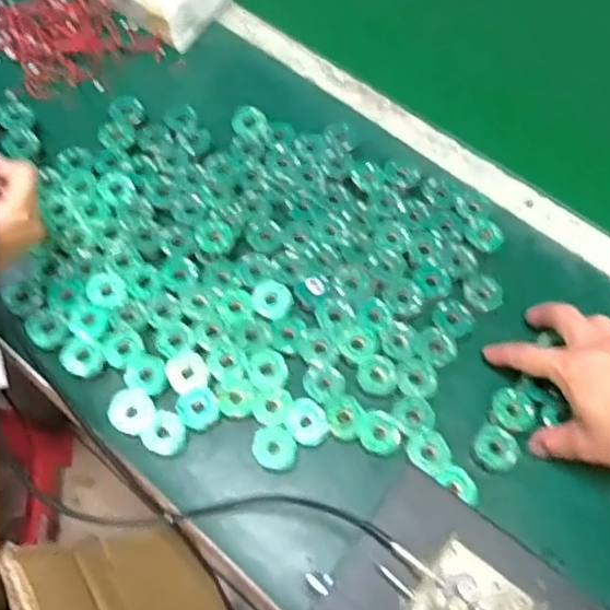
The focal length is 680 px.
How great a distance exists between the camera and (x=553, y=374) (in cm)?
51.0

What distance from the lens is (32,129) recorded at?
0.656m

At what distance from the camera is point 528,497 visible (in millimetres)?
546

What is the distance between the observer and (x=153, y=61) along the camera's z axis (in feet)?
2.337

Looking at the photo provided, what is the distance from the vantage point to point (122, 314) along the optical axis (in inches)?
22.42

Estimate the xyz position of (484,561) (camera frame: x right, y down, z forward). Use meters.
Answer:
(0.114, 0.161, 0.455)

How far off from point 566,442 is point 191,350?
0.292 m

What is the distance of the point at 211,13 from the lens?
0.713 metres

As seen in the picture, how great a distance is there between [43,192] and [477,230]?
0.398 meters

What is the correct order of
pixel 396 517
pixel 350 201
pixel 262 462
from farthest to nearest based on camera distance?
pixel 350 201
pixel 262 462
pixel 396 517

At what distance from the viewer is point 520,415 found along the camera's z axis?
0.554 metres

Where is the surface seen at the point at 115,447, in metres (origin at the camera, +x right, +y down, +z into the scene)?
(-0.148, 0.110, 0.540)

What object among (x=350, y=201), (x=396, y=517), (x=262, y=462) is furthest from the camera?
(x=350, y=201)

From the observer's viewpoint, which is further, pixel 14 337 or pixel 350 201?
pixel 350 201

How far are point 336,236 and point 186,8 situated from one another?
0.306m

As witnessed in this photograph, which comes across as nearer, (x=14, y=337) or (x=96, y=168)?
(x=14, y=337)

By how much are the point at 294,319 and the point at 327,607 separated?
219 millimetres

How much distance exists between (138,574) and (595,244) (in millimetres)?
515

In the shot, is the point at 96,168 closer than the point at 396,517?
No

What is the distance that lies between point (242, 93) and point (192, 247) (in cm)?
18.8

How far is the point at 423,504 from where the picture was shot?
0.484 meters

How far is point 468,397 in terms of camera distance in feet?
1.879

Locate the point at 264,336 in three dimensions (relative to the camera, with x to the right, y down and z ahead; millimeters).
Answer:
(-34, 25, 569)
